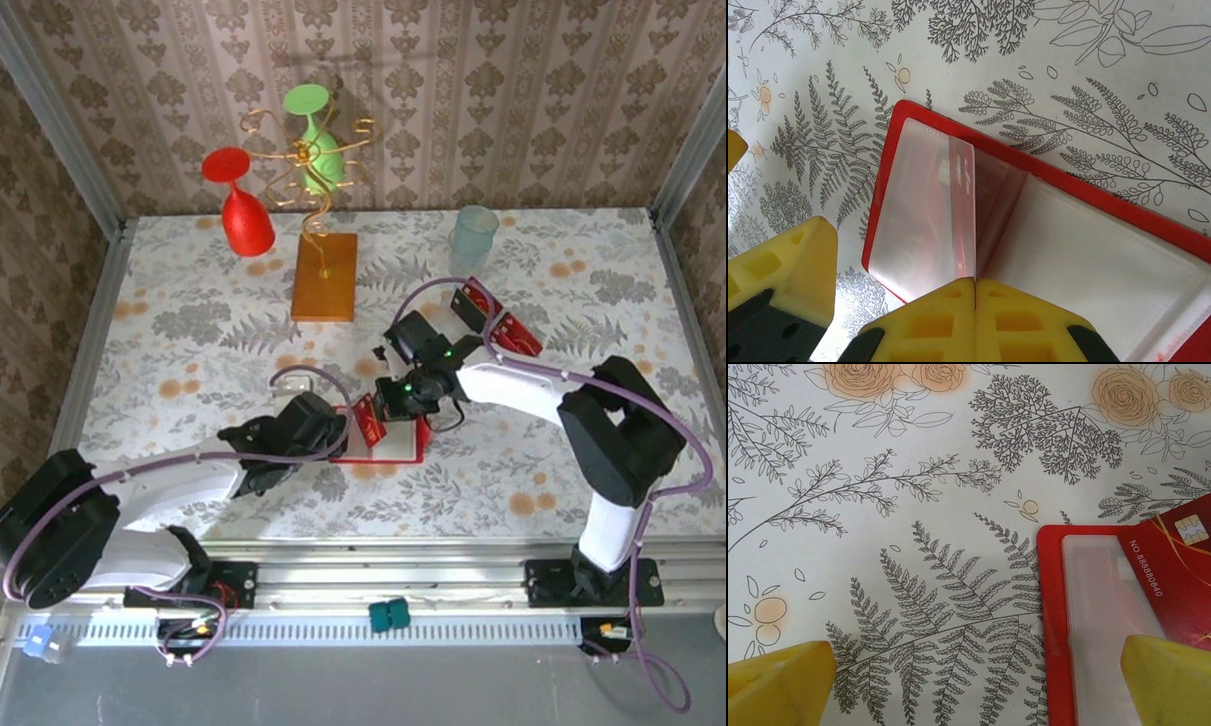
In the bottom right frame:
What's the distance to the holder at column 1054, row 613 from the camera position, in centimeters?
Maybe 13.1 centimeters.
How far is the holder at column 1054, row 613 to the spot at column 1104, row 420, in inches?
About 4.3 inches.
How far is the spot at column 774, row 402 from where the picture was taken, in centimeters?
Maybe 14.6 centimeters.
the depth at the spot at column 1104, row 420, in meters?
It's 0.162 meters away.
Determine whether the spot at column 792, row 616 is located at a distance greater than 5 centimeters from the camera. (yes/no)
yes
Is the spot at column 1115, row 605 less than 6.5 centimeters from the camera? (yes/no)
no
